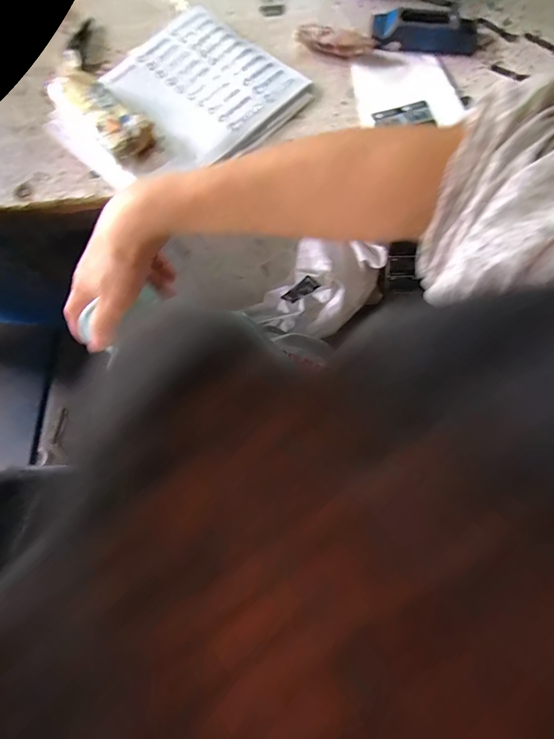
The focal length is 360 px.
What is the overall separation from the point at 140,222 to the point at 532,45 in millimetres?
568

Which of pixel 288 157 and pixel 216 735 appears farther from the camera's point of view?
pixel 216 735

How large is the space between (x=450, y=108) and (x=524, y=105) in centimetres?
32.0

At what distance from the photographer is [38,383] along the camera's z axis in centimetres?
100.2

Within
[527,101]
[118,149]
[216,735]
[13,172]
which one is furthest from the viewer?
[216,735]

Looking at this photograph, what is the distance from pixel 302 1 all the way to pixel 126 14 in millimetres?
246

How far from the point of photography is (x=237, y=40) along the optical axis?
46.4 cm

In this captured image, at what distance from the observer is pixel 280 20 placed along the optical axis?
483mm

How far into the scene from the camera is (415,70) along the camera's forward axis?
44.7 centimetres

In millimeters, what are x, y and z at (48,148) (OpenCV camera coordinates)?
(-277, -267, 436)

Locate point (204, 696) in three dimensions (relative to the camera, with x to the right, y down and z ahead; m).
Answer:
(-0.113, 0.513, 0.566)

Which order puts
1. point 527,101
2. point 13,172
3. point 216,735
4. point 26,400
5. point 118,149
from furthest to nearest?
point 26,400 > point 216,735 > point 13,172 > point 118,149 > point 527,101

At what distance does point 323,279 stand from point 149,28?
16.44 inches

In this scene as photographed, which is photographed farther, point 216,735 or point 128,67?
point 216,735

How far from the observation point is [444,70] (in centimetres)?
45.0

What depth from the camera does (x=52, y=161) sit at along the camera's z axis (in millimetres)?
431

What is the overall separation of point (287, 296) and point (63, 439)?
834 mm

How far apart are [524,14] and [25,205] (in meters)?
0.671

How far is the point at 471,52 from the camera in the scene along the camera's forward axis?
0.456 m

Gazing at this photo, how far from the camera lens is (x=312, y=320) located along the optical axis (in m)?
0.618

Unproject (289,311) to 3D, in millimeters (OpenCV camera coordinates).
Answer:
(20, -92, 577)

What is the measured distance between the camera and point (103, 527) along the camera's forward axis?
636mm

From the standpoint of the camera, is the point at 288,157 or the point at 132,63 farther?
the point at 132,63
